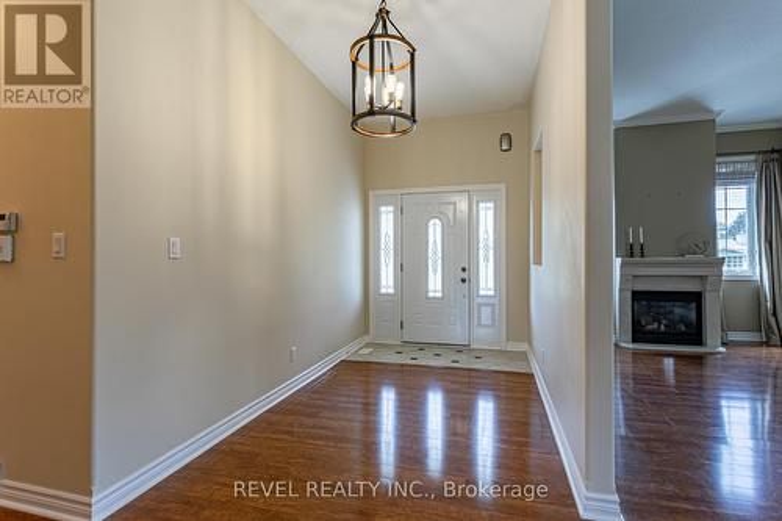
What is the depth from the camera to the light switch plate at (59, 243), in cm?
184.6
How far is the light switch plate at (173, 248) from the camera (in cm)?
227.1
